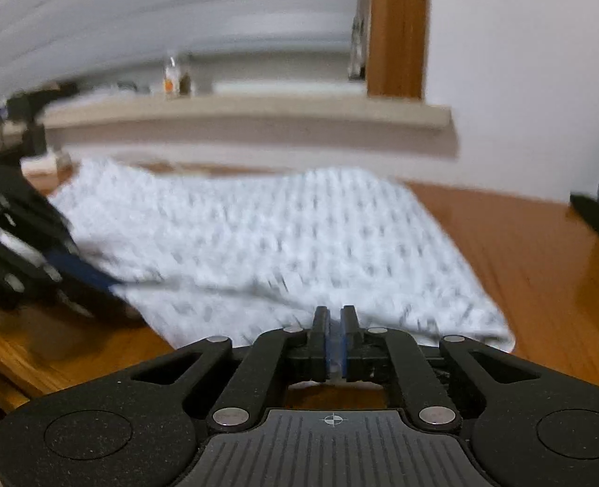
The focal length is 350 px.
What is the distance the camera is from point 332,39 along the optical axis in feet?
1.593

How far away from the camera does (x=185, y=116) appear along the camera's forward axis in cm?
48.3

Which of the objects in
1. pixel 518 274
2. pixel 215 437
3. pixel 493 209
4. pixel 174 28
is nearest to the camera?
pixel 215 437

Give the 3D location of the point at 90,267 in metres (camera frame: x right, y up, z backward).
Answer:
(-0.146, -0.018, -0.215)

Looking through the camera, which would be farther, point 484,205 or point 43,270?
point 484,205

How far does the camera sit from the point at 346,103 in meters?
0.435

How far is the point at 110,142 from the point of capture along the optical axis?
0.576m

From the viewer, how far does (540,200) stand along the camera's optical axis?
0.449 m

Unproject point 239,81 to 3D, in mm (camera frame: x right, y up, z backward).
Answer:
(-107, 274, -556)

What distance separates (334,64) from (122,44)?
1.389 feet

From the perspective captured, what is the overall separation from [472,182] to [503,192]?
5.3cm

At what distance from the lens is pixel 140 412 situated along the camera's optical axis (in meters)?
0.057

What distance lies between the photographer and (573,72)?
34.8 centimetres

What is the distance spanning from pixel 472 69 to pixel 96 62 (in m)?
0.696

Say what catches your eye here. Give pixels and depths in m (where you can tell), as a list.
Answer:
- windowsill (253, 105): 0.459 m
- small bottle (173, 79): 0.533 m
- garment (290, 236)

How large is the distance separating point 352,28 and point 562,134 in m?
0.360

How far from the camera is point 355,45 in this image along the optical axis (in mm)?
444

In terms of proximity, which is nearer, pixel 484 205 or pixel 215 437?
pixel 215 437
